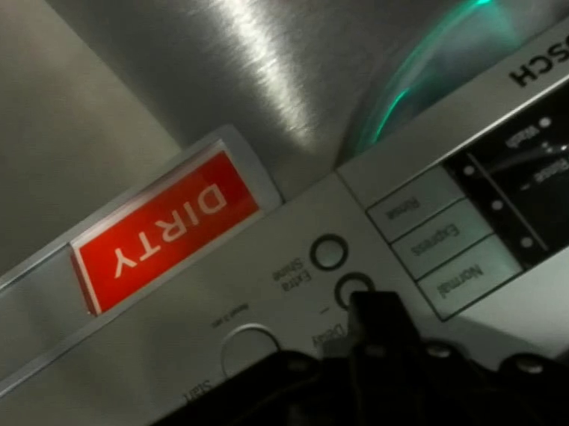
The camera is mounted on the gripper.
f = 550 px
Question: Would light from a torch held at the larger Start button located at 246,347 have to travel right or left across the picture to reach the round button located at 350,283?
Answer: right

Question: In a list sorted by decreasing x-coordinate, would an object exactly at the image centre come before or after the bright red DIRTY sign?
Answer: before

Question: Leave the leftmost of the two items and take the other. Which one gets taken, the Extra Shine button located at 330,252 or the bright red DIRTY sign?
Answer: the Extra Shine button

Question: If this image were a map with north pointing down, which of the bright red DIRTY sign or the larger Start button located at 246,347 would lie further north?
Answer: the larger Start button

